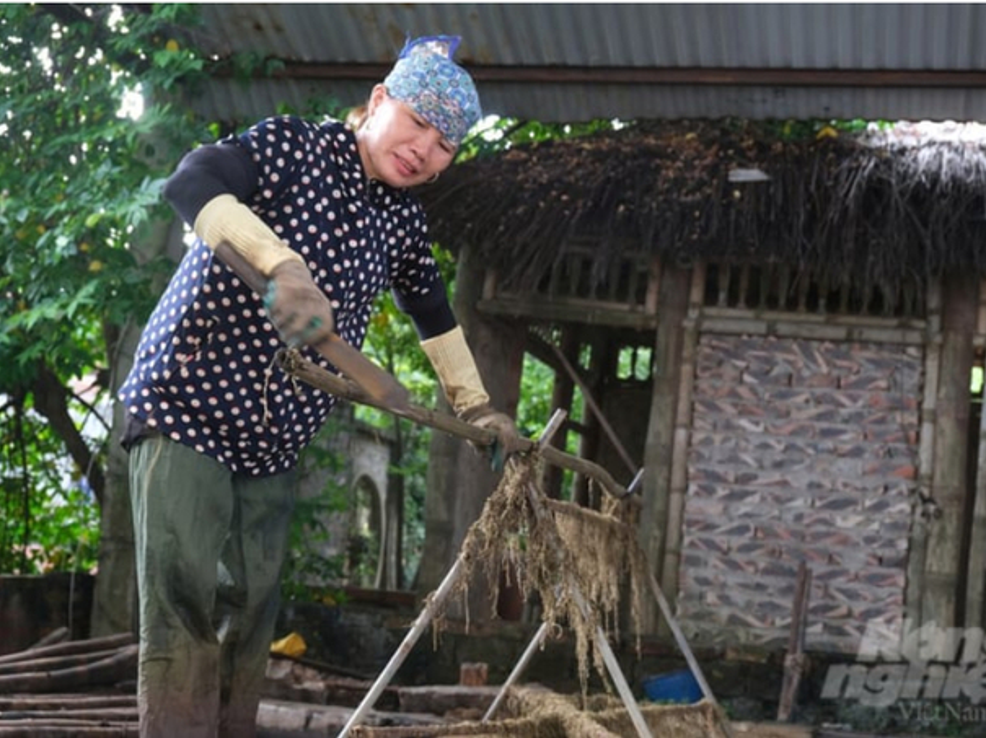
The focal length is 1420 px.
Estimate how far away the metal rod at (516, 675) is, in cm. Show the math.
Edges: (548, 624), (486, 721)
Physical span ≈ 32.8 cm
Apparent span = √((548 − 486)² + (721 − 624)²) = 115 px
Distance from the camera = focal length × physical span ÷ apparent span = 1420 × 32.8 ÷ 115 = 405.0 cm
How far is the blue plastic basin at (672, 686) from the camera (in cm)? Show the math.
Edges: (644, 693), (698, 684)
Physical span ≈ 28.6 cm
Apparent span = √((698 − 644)² + (693 − 684)²) = 55 px
Distance from the camera = focal length × physical span ÷ apparent span = 1420 × 28.6 ÷ 55 = 738.4 cm
